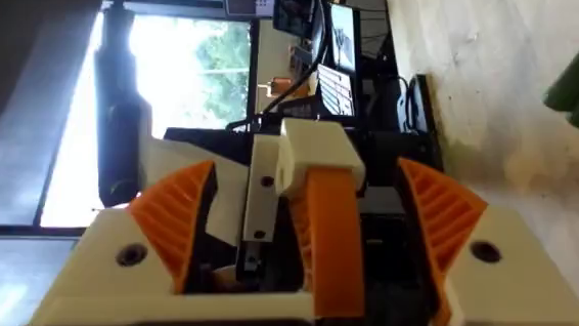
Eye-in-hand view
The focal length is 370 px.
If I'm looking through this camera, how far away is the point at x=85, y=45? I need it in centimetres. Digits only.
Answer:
251.9
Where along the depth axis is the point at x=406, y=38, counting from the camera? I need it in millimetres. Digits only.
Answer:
468
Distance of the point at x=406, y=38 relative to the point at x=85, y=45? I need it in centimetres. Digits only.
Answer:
262.8
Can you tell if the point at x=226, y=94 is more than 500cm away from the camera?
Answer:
No.
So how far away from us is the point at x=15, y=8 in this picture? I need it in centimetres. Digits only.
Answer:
253.0
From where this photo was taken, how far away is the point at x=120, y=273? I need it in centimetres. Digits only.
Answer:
10.7
